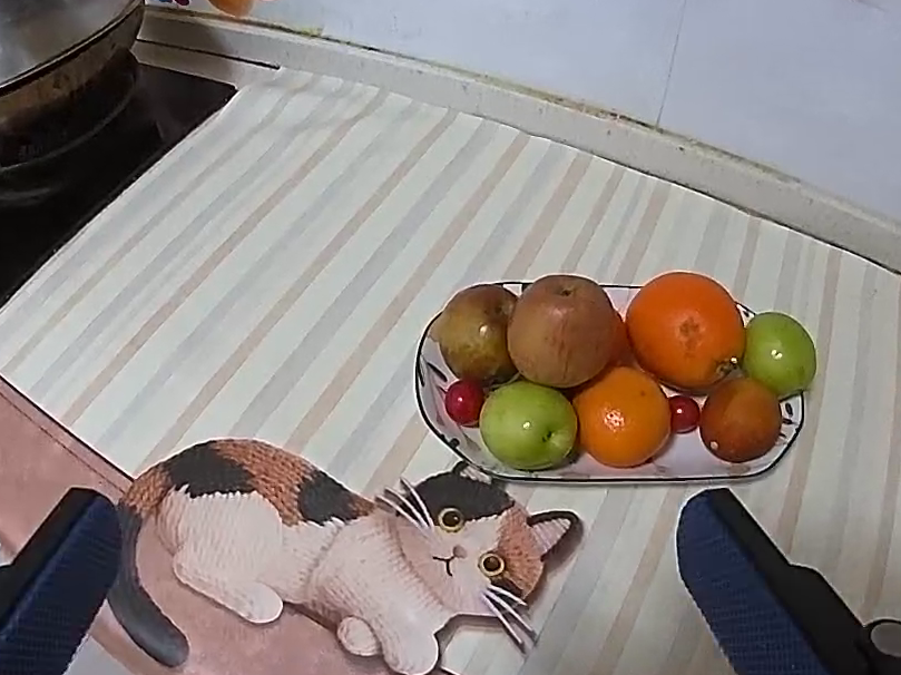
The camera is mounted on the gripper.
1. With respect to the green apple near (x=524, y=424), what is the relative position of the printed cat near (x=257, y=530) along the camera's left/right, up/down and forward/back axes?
Left by 16.1 centimeters, then down by 7.4 centimeters, then forward by 2.3 centimeters.
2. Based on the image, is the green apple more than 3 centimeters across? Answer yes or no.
Yes.
